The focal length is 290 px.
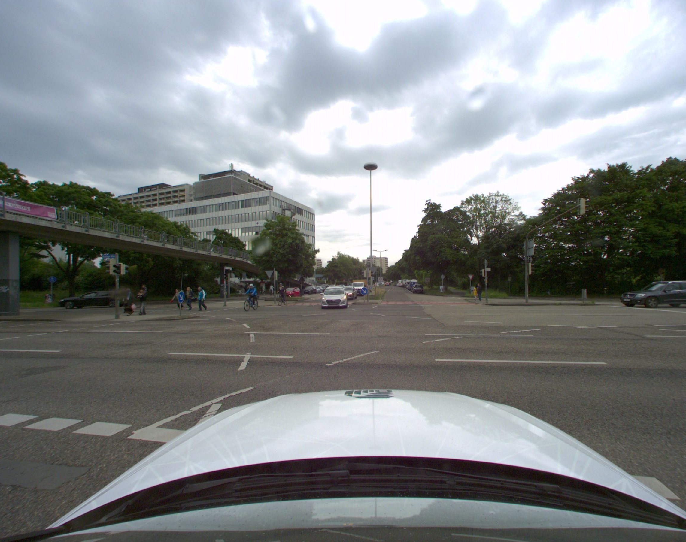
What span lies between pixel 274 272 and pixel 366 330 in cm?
2009

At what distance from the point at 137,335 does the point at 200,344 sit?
337cm

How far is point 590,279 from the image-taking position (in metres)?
30.7

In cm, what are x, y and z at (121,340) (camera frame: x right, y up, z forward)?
(-611, -191, 854)

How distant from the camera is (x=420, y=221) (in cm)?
4650

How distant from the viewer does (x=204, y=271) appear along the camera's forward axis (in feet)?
151

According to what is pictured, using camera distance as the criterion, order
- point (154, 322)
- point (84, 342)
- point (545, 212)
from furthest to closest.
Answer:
1. point (545, 212)
2. point (154, 322)
3. point (84, 342)

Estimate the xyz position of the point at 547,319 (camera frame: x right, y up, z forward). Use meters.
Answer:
(7.79, -1.84, 10.45)

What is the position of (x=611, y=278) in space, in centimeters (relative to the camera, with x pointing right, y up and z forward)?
(3163, -92, 3202)

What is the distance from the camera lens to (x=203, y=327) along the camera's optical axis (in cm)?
1085

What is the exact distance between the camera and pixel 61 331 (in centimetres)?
1065

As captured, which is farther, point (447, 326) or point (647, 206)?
point (647, 206)

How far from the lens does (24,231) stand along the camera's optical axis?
62.2 feet

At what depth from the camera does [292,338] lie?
7955 millimetres

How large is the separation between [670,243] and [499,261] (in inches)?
618

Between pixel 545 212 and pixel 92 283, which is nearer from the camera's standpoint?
pixel 545 212

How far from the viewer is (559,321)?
391 inches

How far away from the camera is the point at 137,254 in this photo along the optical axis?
32.6 metres

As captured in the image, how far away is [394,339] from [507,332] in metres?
3.37

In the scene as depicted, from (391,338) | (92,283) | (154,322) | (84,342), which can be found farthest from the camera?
(92,283)

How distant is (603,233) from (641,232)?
289 centimetres

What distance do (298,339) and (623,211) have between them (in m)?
35.3

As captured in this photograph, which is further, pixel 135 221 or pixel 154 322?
pixel 135 221
